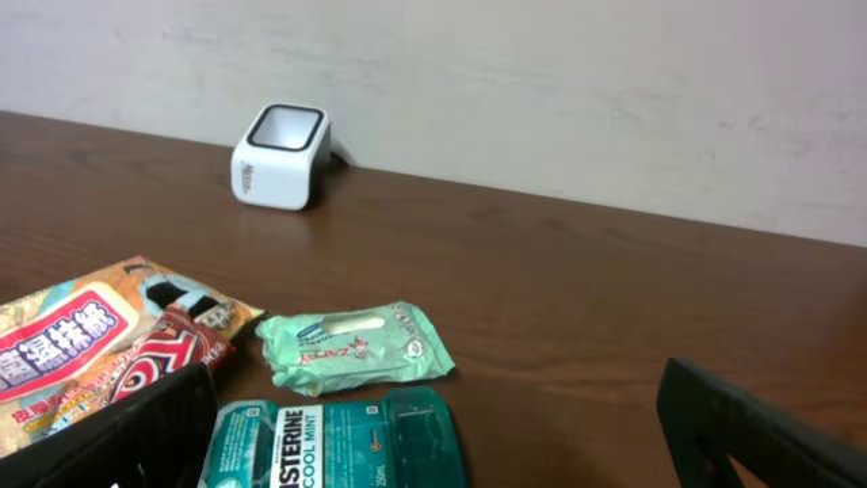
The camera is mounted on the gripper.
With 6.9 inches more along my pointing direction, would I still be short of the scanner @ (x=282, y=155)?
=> yes
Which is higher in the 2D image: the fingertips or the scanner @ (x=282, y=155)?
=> the scanner @ (x=282, y=155)
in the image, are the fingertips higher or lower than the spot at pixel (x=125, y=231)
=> lower
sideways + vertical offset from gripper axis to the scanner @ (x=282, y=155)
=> left by 6.2 inches / down by 1.5 inches
